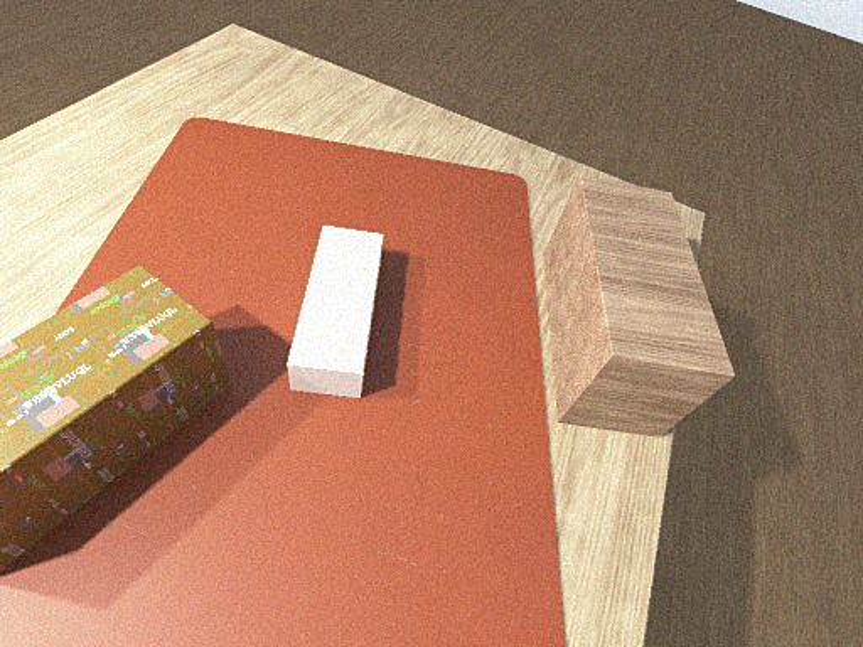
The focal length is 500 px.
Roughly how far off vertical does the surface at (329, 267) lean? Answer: 90°
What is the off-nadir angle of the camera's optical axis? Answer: 38°
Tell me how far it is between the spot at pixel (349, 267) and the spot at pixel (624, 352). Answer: 0.219 metres
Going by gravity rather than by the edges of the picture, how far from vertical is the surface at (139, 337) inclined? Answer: 90°
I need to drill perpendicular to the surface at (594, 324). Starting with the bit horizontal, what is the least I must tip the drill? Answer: 0°
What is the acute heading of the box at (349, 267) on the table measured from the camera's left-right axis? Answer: 87°
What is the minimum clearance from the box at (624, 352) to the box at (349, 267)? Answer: 0.157 metres
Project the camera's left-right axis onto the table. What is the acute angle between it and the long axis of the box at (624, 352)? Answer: 86°
